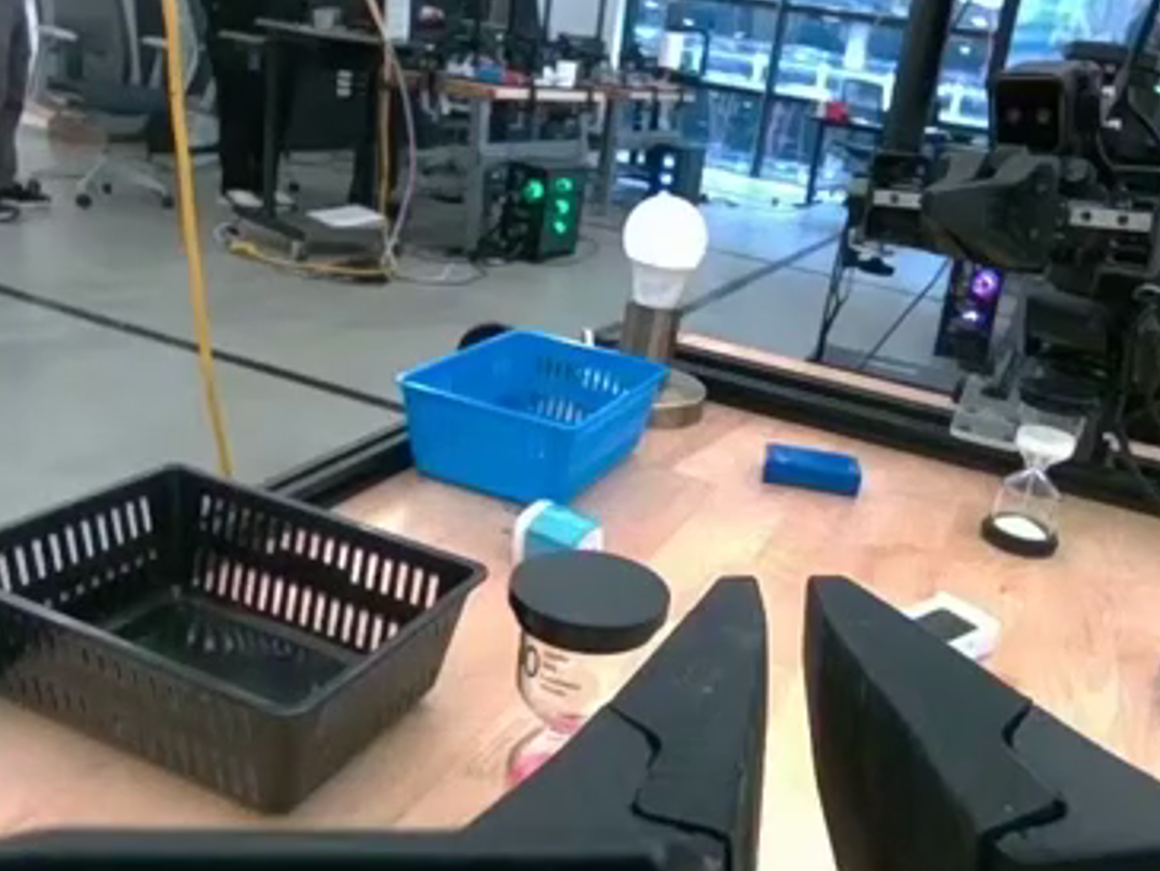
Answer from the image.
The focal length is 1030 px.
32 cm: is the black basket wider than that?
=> No
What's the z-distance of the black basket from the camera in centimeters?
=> 41.2 cm
